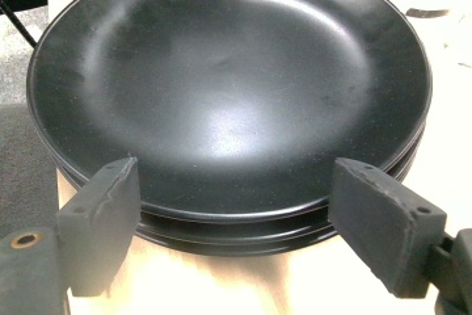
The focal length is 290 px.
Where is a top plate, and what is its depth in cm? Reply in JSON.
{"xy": [237, 89], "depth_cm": 18.5}
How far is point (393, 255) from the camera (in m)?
0.070
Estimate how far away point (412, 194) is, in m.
0.072
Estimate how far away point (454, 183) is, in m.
0.156
